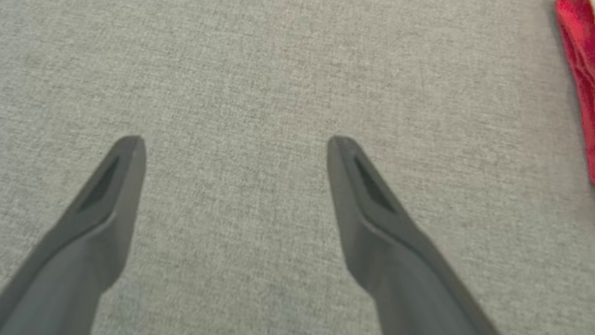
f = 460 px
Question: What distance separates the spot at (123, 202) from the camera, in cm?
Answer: 8.7

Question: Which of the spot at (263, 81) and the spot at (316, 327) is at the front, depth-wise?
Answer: spot at (316, 327)

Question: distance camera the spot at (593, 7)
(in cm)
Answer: 22.0

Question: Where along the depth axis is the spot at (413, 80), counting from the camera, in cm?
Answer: 19.9

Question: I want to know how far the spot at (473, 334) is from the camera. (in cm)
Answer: 7.2

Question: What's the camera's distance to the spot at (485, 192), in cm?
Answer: 17.5

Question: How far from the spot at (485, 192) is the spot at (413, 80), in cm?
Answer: 5.4

